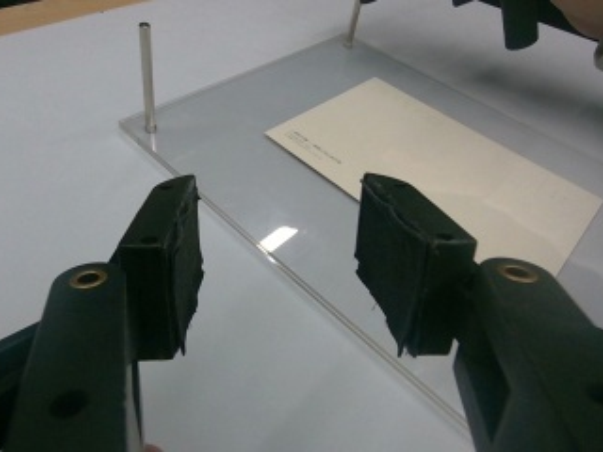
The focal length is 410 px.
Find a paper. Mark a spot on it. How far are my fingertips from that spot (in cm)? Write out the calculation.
Where the fingertips would meet: pixel (272, 208), depth ~ 10.8 cm
Paper: pixel (372, 132), depth ~ 29.3 cm
Ahead = object depth - fingertip depth = 29.3 - 10.8 = 18.5 cm
Right of the fingertips ~ 8.0 cm
Down from the fingertips ~ -6.3 cm
Total distance = sqrt(ahead**2 + right**2 + down**2) = sqrt(18.5**2 + 8.0**2 + (-6.3)**2) = 21.1 cm
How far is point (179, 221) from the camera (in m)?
0.09
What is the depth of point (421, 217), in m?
0.09
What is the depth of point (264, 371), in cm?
17.0
